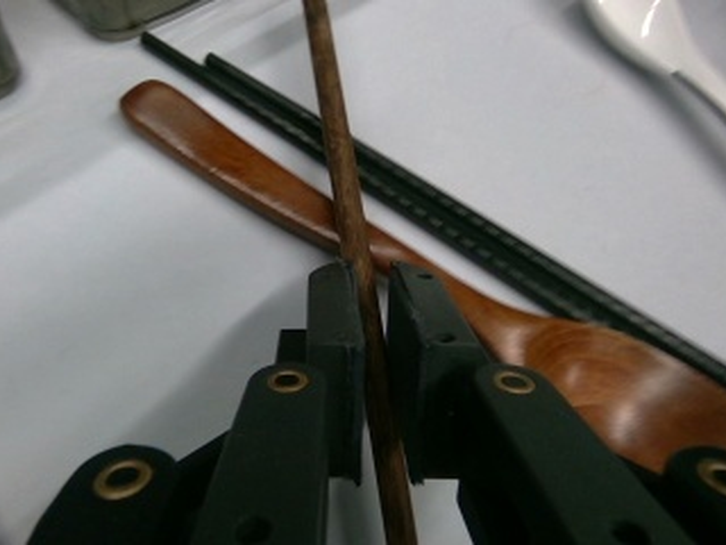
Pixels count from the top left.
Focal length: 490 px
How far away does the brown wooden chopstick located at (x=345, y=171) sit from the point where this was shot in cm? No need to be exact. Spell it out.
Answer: Twelve centimetres.
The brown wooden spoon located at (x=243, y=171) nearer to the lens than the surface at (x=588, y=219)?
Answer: Yes.
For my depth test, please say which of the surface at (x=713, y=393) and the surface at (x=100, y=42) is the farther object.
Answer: The surface at (x=100, y=42).
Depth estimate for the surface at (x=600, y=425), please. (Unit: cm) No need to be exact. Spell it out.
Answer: Ten centimetres.
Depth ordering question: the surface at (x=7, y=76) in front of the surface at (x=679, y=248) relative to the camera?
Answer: Yes.
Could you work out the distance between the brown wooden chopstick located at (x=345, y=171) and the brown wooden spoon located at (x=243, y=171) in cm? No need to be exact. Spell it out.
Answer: Three centimetres.
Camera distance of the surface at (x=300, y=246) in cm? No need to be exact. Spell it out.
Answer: Thirteen centimetres.
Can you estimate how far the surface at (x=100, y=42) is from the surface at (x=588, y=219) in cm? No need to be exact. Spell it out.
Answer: Sixteen centimetres.
